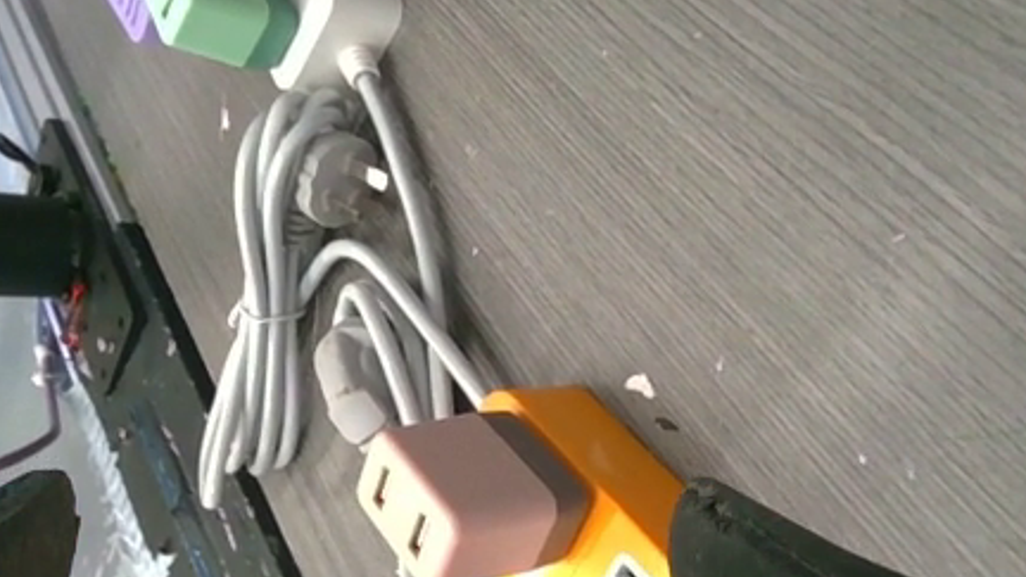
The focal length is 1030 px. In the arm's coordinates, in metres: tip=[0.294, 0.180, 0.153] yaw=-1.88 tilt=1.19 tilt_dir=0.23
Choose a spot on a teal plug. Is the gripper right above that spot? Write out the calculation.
Teal plug: pixel (224, 17)
Going straight down, the gripper lands at: (858, 468)
Error right in the picture ≈ -0.195 m
Error up in the picture ≈ 0.153 m
Picture right, in the arm's axes = (cos(yaw), sin(yaw)) = (cos(-1.88), sin(-1.88)) = (-0.304, -0.953)
Picture up, in the arm's axes = (-sin(yaw), cos(yaw)) = (0.953, -0.304)
Move = error right × picture right + error up × picture up = -0.195 × (-0.304, -0.953) + 0.153 × (0.953, -0.304) = (0.205, 0.139) m
Goal = tip + move = (0.294, 0.180) + (0.205, 0.139) = (0.499, 0.319) m
Length of the move = √(0.205² + 0.139²) = 0.248 m
Lined up (within 0.02 m)? 0.248 ≥ 0.02, so no
